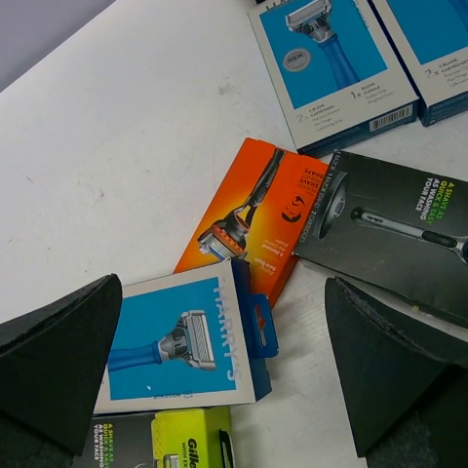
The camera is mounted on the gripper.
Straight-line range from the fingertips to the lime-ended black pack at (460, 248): 19.9 cm.
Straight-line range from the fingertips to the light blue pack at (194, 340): 18.4 cm.
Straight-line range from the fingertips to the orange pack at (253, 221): 21.4 cm.
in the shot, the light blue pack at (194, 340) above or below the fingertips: Below.
